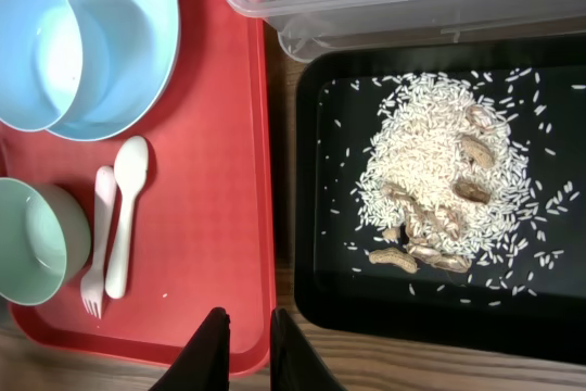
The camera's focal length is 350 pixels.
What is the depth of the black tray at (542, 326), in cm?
22.2
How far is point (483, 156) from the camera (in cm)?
22.7
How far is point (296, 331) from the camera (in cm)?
7.7
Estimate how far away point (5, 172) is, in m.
0.363
